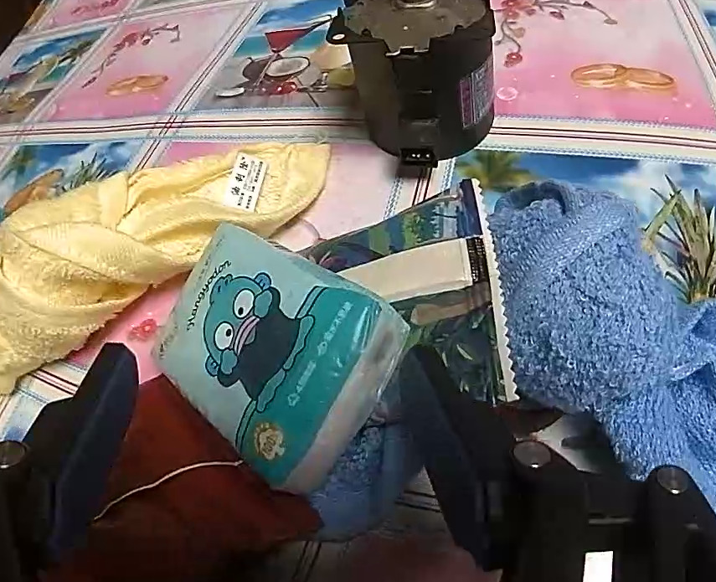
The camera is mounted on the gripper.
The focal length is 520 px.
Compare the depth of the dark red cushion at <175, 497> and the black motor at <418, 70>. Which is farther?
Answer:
Of the dark red cushion at <175, 497> and the black motor at <418, 70>, the one farther from the camera is the black motor.
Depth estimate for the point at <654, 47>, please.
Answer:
The camera sees the point at <654, 47> at a depth of 21.8 cm.
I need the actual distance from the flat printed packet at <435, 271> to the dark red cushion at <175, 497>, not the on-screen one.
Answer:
The vector from the flat printed packet at <435, 271> to the dark red cushion at <175, 497> has a length of 9.9 cm.
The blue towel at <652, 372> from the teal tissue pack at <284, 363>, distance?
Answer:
The distance from the blue towel at <652, 372> to the teal tissue pack at <284, 363> is 9.4 cm.
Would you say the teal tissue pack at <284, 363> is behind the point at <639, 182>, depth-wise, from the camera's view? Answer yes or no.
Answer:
no
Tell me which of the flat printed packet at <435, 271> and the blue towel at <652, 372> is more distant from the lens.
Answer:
Between the flat printed packet at <435, 271> and the blue towel at <652, 372>, the more distant from the lens is the flat printed packet.
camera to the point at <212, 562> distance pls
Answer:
The camera sees the point at <212, 562> at a depth of 13.1 cm.
